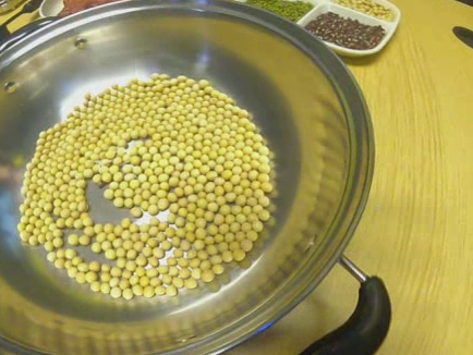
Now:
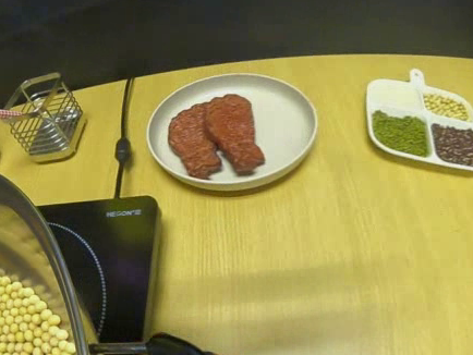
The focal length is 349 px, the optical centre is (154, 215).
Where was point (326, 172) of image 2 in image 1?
hidden
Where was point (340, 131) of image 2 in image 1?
hidden
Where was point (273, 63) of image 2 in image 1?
out of view
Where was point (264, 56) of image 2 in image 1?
out of view
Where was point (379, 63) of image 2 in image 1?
out of view
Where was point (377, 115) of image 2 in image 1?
out of view
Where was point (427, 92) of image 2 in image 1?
out of view
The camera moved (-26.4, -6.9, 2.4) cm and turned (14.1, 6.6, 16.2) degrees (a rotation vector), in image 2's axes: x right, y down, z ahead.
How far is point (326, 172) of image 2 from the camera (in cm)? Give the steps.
Match in image 1: hidden, so can't triangulate
Estimated depth ≈ 34.7 cm
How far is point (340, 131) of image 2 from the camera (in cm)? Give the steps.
Match in image 1: hidden, so can't triangulate
Estimated depth ≈ 37.3 cm
